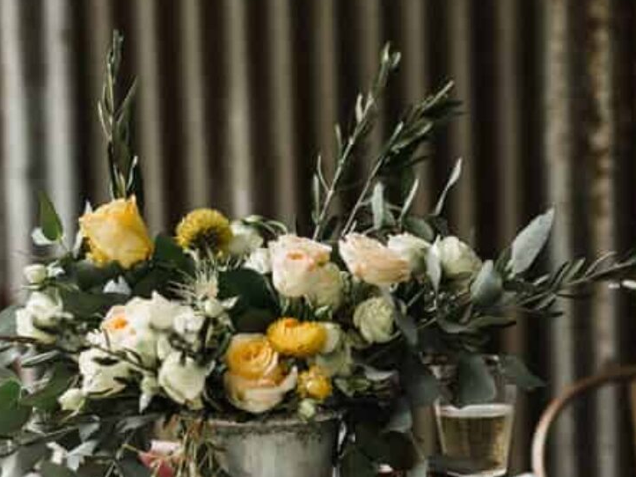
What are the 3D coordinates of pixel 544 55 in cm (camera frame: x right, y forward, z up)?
(47, 290, 38)

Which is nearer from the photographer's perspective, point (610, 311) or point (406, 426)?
point (406, 426)

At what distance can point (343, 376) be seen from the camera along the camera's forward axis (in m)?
1.35

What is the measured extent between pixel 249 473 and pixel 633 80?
179 cm

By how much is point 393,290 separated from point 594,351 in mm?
1609

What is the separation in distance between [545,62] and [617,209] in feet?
1.13

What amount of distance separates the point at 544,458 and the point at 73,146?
1141 mm

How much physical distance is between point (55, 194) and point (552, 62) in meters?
1.07

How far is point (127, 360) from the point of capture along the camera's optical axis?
1313mm

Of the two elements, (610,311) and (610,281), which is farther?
(610,311)

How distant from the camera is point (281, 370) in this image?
1.31 m

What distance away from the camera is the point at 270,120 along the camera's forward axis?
287cm

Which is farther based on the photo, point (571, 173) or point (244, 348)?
point (571, 173)

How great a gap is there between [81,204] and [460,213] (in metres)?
0.79

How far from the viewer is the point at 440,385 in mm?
1372

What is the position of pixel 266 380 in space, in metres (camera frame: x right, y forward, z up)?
(-0.05, 1.30, -0.13)

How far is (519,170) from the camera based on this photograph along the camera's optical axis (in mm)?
2901

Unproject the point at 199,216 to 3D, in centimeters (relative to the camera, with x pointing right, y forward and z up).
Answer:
(-13, 146, 2)

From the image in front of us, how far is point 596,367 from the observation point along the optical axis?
2.93m

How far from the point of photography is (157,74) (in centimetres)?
284

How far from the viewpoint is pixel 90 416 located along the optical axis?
1397 millimetres
